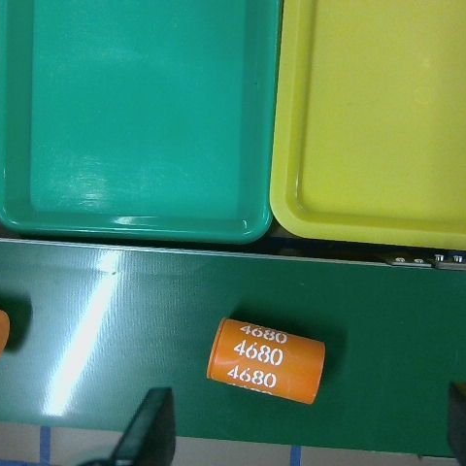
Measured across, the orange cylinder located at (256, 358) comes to 0.047 metres.
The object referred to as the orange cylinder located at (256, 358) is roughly 0.082 metres long.
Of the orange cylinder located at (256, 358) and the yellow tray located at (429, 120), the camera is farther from the yellow tray.
